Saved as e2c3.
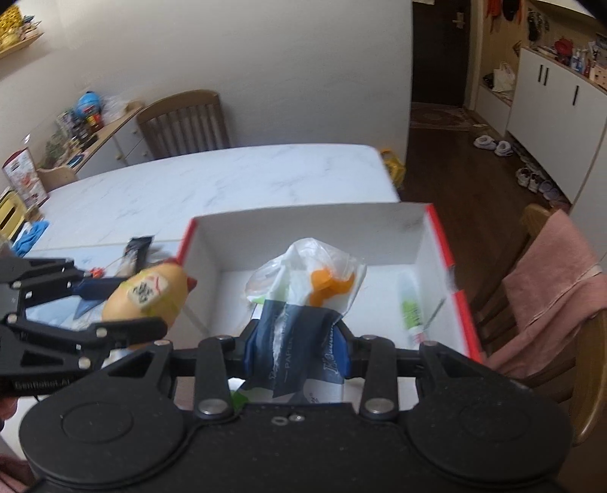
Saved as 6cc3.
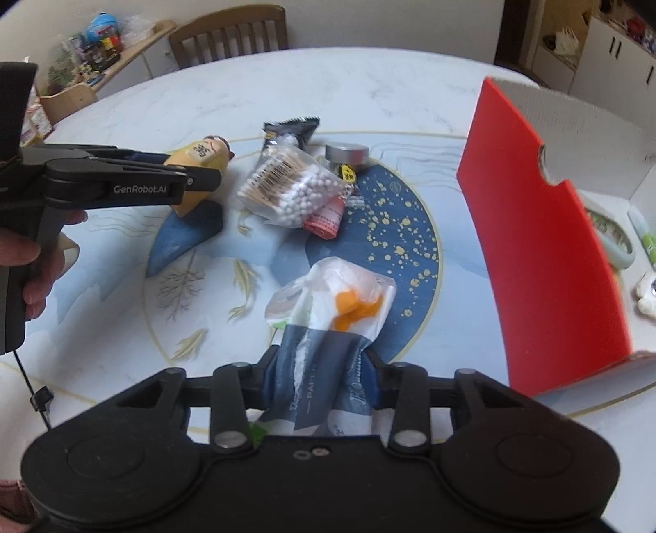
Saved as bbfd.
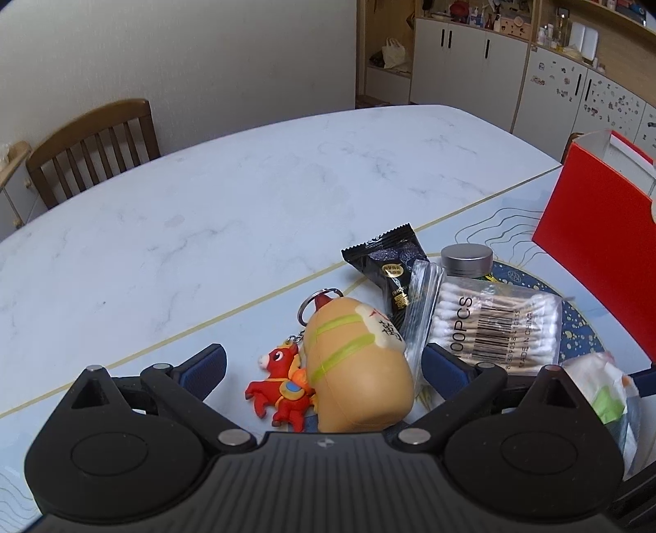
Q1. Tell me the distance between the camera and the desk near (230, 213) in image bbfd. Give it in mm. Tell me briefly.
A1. Around 281 mm.

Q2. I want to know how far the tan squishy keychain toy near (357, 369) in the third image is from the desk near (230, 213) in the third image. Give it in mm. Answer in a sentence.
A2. I get 210 mm.

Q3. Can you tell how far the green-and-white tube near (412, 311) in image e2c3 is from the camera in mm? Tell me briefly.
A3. 314 mm or so.

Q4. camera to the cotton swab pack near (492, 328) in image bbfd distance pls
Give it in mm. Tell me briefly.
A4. Approximately 144 mm.

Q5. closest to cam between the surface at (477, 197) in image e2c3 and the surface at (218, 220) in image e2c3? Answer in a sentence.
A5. The nearer one is the surface at (218, 220) in image e2c3.

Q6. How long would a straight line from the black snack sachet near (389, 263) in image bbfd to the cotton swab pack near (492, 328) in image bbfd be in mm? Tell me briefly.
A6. About 74 mm apart.

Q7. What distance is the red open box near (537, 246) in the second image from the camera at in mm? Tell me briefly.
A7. 144 mm or so.

